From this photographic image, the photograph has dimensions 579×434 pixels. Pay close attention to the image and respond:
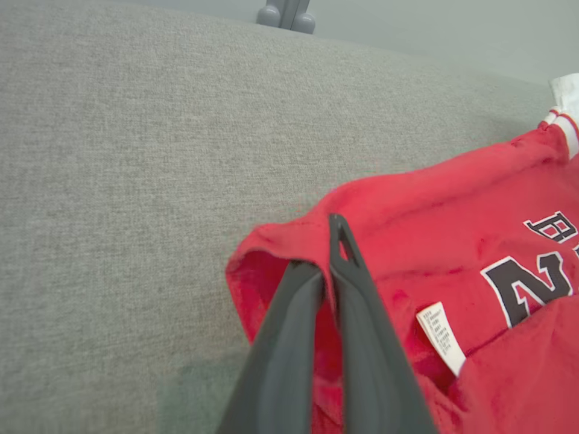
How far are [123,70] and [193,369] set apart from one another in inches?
6.86

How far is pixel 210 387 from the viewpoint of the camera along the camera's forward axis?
0.123 meters

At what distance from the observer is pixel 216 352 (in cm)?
12.9

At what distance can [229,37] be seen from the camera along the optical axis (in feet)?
0.760

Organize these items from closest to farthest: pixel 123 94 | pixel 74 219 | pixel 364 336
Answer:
pixel 364 336
pixel 74 219
pixel 123 94

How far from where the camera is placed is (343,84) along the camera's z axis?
238 millimetres

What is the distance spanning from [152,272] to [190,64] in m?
0.144

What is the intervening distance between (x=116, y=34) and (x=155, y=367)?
208mm

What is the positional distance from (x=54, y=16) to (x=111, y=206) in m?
0.154

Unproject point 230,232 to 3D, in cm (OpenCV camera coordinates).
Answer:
(-2.9, 0.8, 15.2)

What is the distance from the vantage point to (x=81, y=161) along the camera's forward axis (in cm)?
14.9

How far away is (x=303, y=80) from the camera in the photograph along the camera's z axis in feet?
0.745

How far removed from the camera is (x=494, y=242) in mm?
196

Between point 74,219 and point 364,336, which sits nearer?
point 364,336

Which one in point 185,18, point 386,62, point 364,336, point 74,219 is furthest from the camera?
point 386,62

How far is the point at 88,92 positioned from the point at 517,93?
1.551 ft

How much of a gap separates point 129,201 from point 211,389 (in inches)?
3.65

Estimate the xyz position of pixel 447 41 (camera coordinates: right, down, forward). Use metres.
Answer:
(0.363, -0.406, 0.622)

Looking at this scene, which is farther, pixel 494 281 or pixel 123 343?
pixel 494 281

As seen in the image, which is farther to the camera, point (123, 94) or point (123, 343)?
point (123, 94)

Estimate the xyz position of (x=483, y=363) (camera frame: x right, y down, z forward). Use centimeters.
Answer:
(10.5, 8.0, 15.0)

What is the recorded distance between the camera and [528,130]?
0.305 metres

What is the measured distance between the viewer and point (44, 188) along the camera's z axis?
0.139 meters
